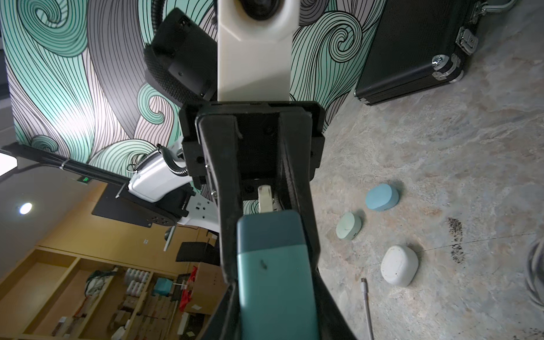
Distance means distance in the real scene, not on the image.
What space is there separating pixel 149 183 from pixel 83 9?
21.03 inches

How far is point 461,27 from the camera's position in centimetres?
31.7

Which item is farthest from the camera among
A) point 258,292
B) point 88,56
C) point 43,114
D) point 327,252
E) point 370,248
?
point 43,114

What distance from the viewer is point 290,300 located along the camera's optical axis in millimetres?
68

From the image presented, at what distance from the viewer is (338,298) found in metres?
0.401

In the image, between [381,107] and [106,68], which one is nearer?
[381,107]

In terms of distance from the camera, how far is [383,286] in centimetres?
33.1

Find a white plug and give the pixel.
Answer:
(264, 197)

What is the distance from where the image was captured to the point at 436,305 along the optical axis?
0.855ft

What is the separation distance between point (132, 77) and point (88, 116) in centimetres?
22.1

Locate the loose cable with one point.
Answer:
[367, 309]

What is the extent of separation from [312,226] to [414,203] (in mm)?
335

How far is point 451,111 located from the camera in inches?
13.07

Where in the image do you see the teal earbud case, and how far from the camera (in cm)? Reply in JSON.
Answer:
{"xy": [272, 269], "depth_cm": 7.0}

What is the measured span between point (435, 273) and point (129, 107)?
865mm

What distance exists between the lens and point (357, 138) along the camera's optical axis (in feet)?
1.720

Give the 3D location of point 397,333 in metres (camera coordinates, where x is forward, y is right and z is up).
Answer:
(0.289, 0.184, -0.224)

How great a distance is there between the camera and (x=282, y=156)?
10.7 centimetres

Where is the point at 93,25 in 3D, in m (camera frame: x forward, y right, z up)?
(0.540, -0.487, 0.368)

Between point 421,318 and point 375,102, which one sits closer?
point 421,318
